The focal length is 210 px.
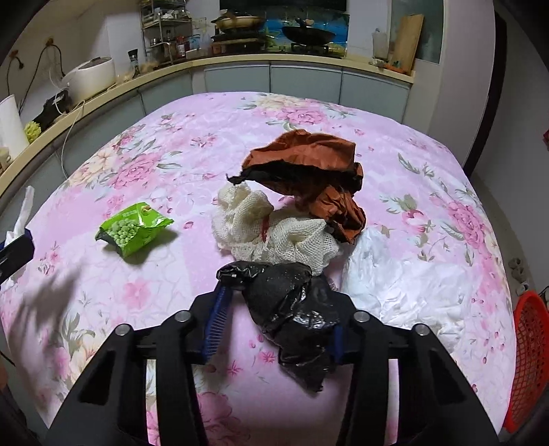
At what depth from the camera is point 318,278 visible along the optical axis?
3.75 inches

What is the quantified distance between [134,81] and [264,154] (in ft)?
2.72

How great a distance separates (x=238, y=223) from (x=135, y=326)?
0.328ft

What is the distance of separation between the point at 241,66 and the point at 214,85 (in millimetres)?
192

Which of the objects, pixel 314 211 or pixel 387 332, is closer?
pixel 387 332

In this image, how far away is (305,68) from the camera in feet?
2.70

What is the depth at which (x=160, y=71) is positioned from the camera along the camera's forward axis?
25.04 inches

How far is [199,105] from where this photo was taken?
363 millimetres

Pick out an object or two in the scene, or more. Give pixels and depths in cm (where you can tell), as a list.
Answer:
- cream mesh cloth [274, 233]
- crumpled black plastic bag [294, 319]: 8.0 cm
- flat white plastic bag [394, 284]: 12.7 cm
- red mesh basket [528, 360]
- crumpled rust-brown wrapper [308, 164]: 9.7 cm
- green pea snack packet [134, 233]: 13.1 cm

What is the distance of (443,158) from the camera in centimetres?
26.5

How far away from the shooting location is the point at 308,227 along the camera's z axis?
0.11 meters

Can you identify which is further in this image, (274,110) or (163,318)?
(274,110)

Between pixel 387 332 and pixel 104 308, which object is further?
pixel 104 308

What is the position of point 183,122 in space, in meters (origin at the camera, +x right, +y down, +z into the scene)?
(-0.155, -0.179, 0.314)

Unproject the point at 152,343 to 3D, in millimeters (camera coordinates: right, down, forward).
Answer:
(-47, 46, 63)

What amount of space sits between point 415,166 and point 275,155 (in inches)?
9.26

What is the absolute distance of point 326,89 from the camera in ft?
2.93

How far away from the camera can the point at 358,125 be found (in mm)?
305
